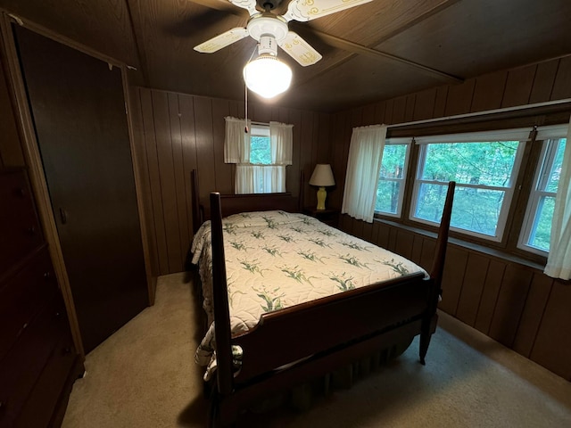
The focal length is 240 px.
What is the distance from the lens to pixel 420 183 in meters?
2.73

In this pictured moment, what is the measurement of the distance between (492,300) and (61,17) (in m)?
3.57

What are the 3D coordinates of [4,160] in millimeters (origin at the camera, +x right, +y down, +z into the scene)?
(-1485, -285, 1251)

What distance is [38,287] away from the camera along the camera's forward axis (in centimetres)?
122

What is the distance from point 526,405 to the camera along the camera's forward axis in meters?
1.48

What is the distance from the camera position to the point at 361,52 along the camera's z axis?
162cm

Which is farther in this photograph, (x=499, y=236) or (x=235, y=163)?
(x=235, y=163)

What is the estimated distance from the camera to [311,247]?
2.15 meters

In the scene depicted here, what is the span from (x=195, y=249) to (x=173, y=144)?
1.28m

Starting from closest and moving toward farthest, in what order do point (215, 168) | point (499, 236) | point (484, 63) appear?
point (484, 63)
point (499, 236)
point (215, 168)

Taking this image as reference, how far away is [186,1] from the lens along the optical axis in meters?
1.15

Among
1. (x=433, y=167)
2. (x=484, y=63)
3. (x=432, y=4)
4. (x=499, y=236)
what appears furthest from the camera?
(x=433, y=167)

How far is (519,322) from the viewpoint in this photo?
1882 millimetres

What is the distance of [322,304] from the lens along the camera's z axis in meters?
1.21

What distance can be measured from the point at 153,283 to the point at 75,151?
5.36ft

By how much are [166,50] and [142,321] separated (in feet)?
7.36

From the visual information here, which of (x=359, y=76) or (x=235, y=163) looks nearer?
(x=359, y=76)

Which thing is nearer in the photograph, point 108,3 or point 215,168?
point 108,3

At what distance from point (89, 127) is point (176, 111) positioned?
4.09 ft

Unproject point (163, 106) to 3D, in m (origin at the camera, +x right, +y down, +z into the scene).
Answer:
(-1.38, -1.22, 2.69)

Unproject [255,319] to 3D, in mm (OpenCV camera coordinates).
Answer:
(-150, 532, 1192)

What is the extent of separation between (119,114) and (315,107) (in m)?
2.35

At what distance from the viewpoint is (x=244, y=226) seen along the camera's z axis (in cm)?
276
